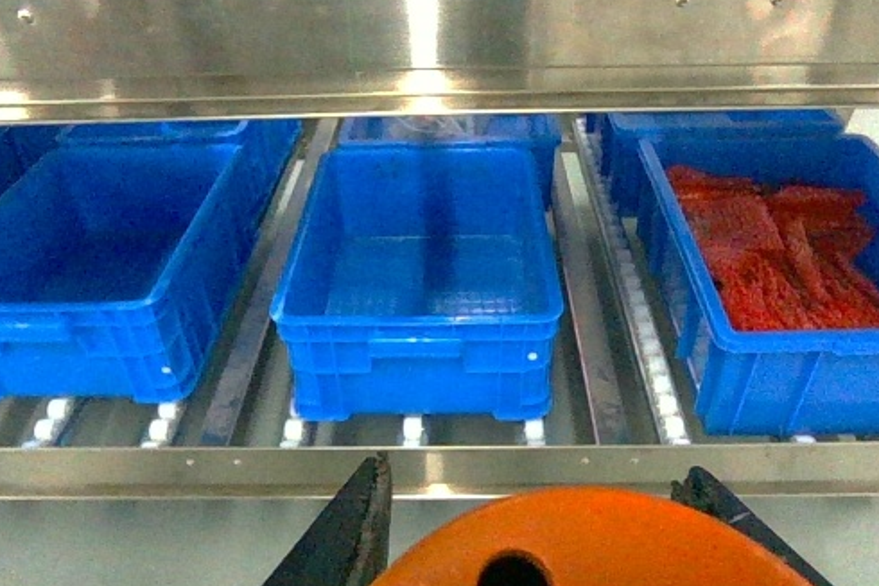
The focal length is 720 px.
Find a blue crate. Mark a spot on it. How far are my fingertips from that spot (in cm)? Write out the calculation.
Where the fingertips would meet: at (507, 468), depth ~ 10.1 cm
Blue crate: at (456, 230), depth ~ 119.0 cm
Forward = object depth - fingertip depth = 119.0 - 10.1 = 108.9 cm
Right of the fingertips ~ 1.2 cm
Down from the fingertips ~ -14.9 cm
Straight-line distance = sqrt(forward**2 + right**2 + down**2) = sqrt(108.9**2 + 1.2**2 + (-14.9)**2) = 109.9 cm
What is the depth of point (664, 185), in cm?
100.2
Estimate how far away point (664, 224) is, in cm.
102.1
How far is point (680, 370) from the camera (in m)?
0.97
